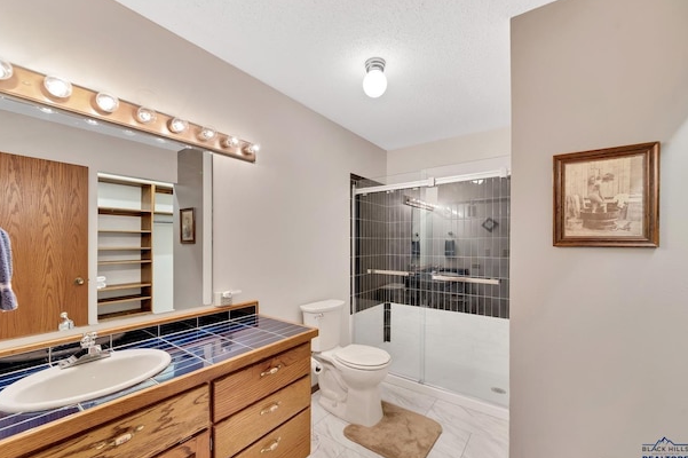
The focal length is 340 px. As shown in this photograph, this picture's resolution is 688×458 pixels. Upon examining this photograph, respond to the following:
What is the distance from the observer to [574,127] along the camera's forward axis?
1563mm

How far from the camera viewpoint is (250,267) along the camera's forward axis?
7.43 feet

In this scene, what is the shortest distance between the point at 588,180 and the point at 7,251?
7.69 ft

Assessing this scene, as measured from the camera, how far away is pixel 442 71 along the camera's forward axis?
2208 mm

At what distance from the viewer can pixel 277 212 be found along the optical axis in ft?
8.12

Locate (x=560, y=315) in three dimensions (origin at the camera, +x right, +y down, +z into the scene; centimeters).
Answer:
(101, 40, 159)

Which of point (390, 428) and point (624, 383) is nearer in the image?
point (624, 383)

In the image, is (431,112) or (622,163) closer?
(622,163)

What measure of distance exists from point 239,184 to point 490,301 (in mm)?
2322

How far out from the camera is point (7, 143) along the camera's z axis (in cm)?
138

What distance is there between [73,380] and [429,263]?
268 centimetres

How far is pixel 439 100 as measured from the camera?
2609 mm

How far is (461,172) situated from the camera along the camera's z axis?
330 cm

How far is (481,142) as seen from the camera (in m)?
3.29

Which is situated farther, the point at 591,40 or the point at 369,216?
the point at 369,216

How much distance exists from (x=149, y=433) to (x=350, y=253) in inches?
90.1

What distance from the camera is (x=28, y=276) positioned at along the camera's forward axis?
1.43 meters

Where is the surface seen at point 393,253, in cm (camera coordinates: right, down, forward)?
(51, 25, 349)

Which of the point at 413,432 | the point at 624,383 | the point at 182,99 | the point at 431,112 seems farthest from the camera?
the point at 431,112

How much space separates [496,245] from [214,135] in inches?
95.8

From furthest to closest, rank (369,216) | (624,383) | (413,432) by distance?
1. (369,216)
2. (413,432)
3. (624,383)

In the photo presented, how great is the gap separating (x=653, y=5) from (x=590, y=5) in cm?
23

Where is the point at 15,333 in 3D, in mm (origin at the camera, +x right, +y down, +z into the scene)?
(-1357, 432, 1387)
